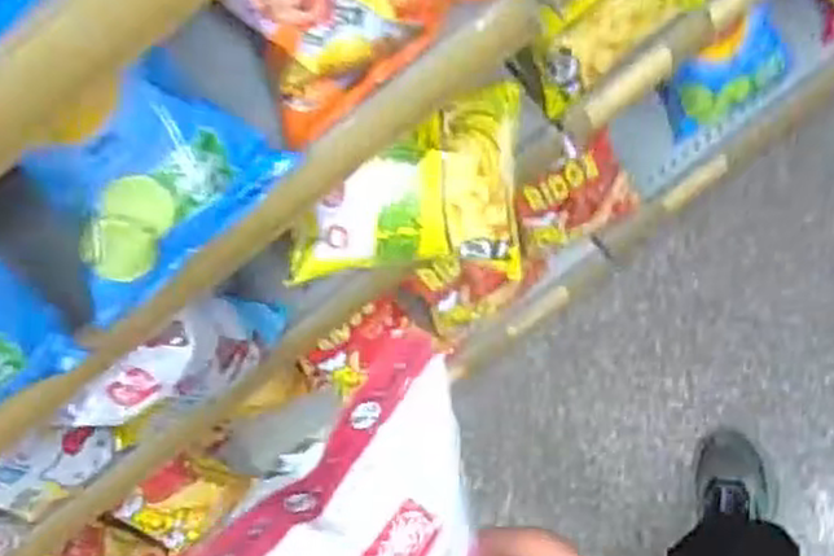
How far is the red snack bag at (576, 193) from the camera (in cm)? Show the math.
Endpoints: (520, 230), (624, 168)
Real size: about 14.1 cm
Size in pixels = sqrt((624 - 520)^2 + (230 - 168)^2) = 121 px
Focal length: about 920 px
Depth = focal length * real size / size in pixels = 920 * 14.1 / 121 = 107.2 cm
